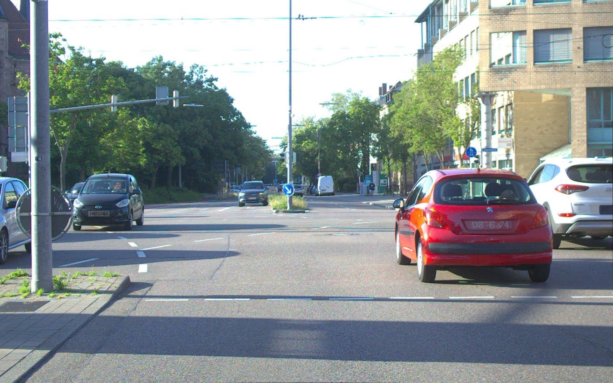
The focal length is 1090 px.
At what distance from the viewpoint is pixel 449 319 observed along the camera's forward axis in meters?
11.0

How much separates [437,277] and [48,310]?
4.68 m

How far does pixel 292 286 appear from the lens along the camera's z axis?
1415 cm

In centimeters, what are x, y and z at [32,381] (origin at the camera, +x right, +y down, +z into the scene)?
(-198, 140, 796)

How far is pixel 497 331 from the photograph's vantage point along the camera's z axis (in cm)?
1022

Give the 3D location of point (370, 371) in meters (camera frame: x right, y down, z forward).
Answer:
(0.50, 1.38, 8.29)

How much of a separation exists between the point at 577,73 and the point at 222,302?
5489cm

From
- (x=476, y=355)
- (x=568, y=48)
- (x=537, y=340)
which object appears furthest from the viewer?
(x=568, y=48)

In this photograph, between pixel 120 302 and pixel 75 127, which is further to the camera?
pixel 75 127

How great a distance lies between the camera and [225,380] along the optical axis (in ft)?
26.4

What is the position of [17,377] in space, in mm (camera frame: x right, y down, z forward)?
(-2102, 1382, 8003)

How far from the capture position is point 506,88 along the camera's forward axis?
215 ft

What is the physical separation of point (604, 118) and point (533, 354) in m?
57.8

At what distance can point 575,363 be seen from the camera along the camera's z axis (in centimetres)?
857

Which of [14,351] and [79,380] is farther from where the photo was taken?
[14,351]

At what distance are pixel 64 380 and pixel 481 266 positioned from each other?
20.8ft

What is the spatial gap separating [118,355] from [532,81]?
192 feet

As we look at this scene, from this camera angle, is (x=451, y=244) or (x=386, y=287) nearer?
(x=451, y=244)

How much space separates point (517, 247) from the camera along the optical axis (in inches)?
511

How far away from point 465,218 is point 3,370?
21.4 ft

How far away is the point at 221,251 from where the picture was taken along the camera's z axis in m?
20.2

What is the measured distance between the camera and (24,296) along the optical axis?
12.9 metres

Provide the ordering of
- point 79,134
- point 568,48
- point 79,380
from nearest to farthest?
point 79,380 < point 568,48 < point 79,134
